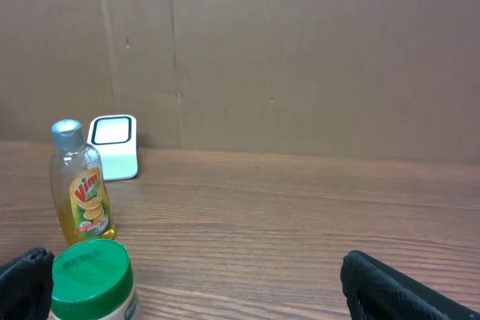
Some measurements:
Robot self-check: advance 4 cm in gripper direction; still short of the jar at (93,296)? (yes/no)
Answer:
Yes
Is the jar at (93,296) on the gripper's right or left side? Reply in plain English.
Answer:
With the gripper as reference, the jar at (93,296) sits to the left.
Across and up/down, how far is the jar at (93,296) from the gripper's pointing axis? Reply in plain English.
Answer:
To center the jar at (93,296) on the tool axis, the gripper moves 8.1 cm to the left and 10.6 cm down.
